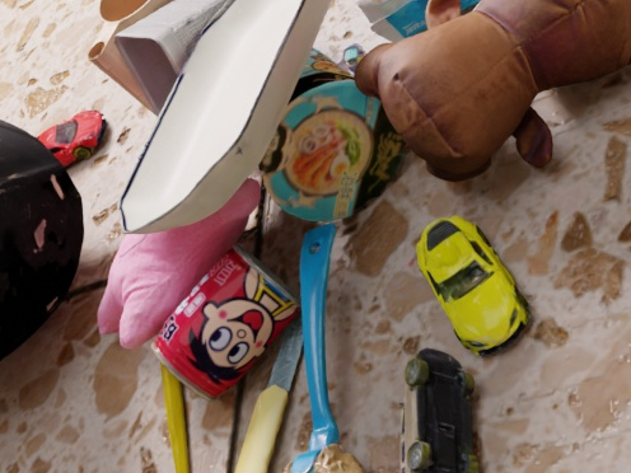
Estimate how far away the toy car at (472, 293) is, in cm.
73.8
